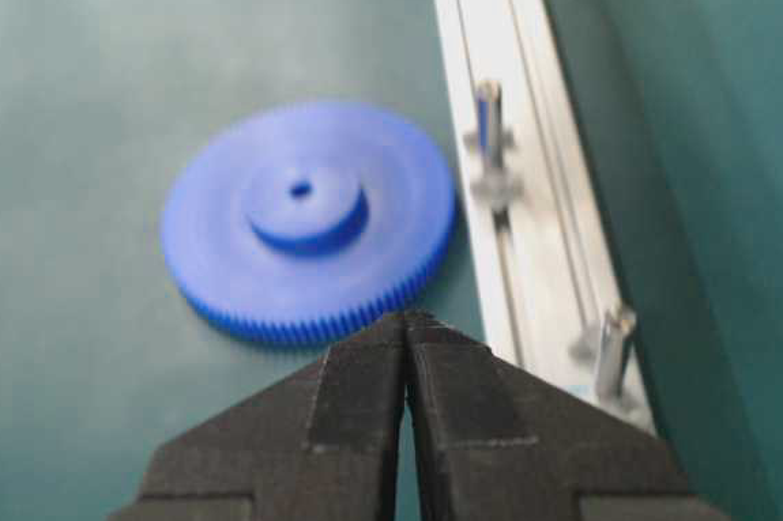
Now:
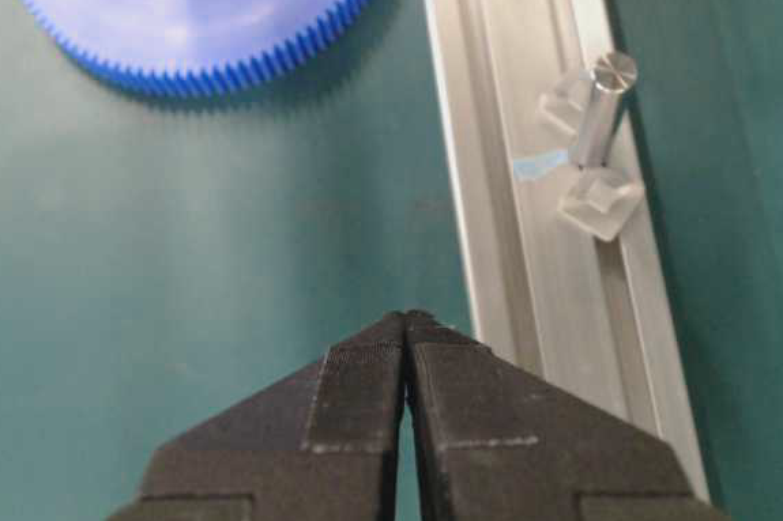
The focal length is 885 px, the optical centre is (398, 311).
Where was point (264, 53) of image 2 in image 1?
[351, 310]
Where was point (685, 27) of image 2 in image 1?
[682, 301]
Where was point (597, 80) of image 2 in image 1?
[607, 327]
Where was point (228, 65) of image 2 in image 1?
[321, 319]
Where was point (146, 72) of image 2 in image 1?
[258, 322]
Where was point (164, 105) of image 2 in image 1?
[268, 349]
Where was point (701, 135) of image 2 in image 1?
[699, 382]
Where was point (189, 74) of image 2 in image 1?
[292, 324]
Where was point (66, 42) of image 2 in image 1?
[196, 298]
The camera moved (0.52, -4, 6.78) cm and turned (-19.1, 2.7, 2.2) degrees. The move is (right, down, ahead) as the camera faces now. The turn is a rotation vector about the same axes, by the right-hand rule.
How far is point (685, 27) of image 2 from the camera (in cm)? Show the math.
Same point in image 1: (682, 301)
Lens distortion: small
Without the rotation = (682, 301) rotated by (19.1, -2.7, -2.2) degrees = (646, -15)
Disparity in y = -15 - 27 = -42 px
Pixels from centre = -15 - 311 = -326 px
Depth = (focal length × move down - pixels from centre × move ahead) / disparity = (885 × (-4) - (-326) × 6.78) / (-42) = (-3540 - (-2210.28)) / (-42) = -1329.72 / (-42) = 31.7 cm
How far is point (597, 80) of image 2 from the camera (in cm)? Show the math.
Same point in image 1: (607, 327)
Lens distortion: small
Without the rotation = (607, 327) rotated by (19.1, -2.7, -2.2) degrees = (567, 16)
Disparity in y = 16 - 80 = -64 px
Pixels from centre = 16 - 311 = -295 px
Depth = (focal length × move down - pixels from centre × move ahead) / disparity = (885 × (-4) - (-295) × 6.78) / (-64) = (-3540 - (-2000.1)) / (-64) = -1539.9 / (-64) = 24.1 cm
